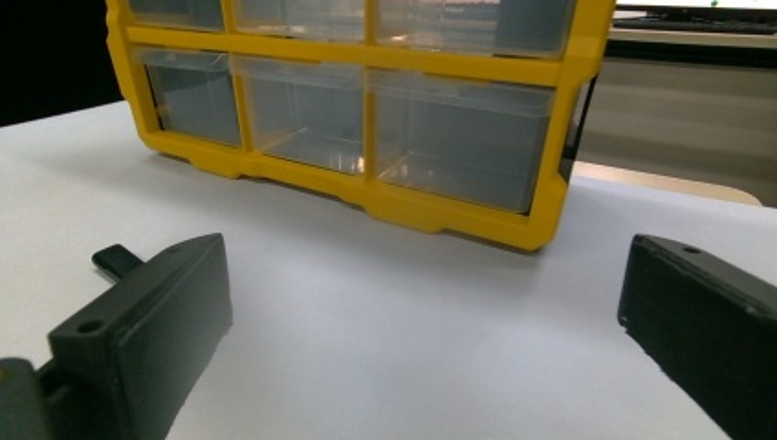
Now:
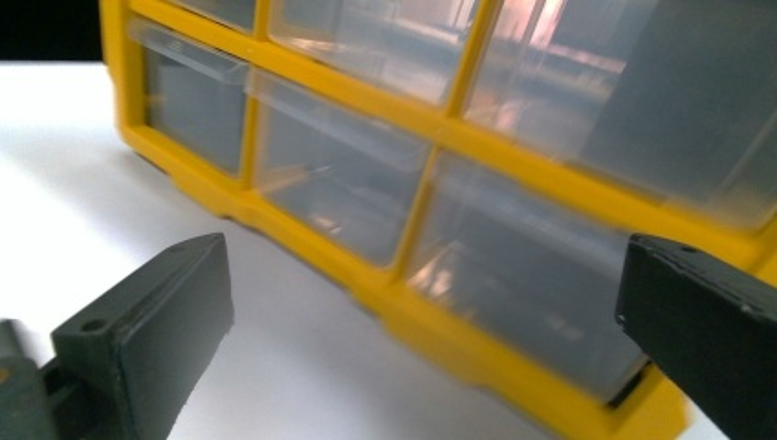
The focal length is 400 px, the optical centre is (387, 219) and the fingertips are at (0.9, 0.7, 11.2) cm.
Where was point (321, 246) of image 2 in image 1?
[313, 172]
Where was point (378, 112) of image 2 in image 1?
[320, 57]
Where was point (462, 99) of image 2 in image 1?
[373, 32]
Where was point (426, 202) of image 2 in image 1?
[372, 109]
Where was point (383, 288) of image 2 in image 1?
[362, 184]
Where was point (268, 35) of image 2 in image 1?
[236, 28]
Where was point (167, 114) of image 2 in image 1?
[175, 118]
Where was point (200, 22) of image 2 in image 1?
[184, 34]
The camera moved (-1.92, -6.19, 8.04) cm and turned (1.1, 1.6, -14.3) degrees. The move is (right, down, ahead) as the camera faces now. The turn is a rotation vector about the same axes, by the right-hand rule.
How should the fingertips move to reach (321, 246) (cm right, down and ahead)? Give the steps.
Same point in image 1: (313, 172)
Lens distortion: small
Corrected for the turn = (313, 172) rotated by (-1.1, -1.6, 14.3) degrees = (315, 161)
Shift in y = 161 − 246 = -85 px
Pixels from centre = 161 − 219 = -58 px
Depth = (focal length × move down − pixels from centre × move ahead) / shift = (400 × (-6.19) − (-58) × 8.04) / (-85) = (-2476 − (-466.32)) / (-85) = -2009.68 / (-85) = 23.6 cm
Right of the camera = (x − centre x) × depth / focal length = (321 − 387) × 23.6 / 400 = -3.9 cm
Down from the camera = (y − centre y) × depth / focal length = (246 − 219) × 23.6 / 400 = 1.6 cm
From the fingertips = (right, down, depth) − fingertips = (-3.9, 1.6, 23.6) − (0.9, 0.7, 11.2) = (-4.8, 0.9, 12.4) cm
Between the fingers? no
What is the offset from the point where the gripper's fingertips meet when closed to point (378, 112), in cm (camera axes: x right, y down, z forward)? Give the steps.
Same point in image 1: (320, 57)
Lens distortion: small
Corrected for the turn = (320, 57) rotated by (-1.1, -1.6, 14.3) degrees = (350, 52)
Shift in y = 52 − 112 = -60 px
Pixels from centre = 52 − 219 = -167 px
Depth = (focal length × move down − pixels from centre × move ahead) / shift = (400 × (-6.19) − (-167) × 8.04) / (-60) = (-2476 − (-1342.68)) / (-60) = -1133.32 / (-60) = 18.9 cm
Right of the camera = (x − centre x) × depth / focal length = (378 − 387) × 18.9 / 400 = -0.4 cm
Down from the camera = (y − centre y) × depth / focal length = (112 − 219) × 18.9 / 400 = -5.1 cm
From the fingertips = (right, down, depth) − fingertips = (-0.4, -5.1, 18.9) − (0.9, 0.7, 11.2) = (-1.3, -5.8, 7.7) cm
Between the fingers? no
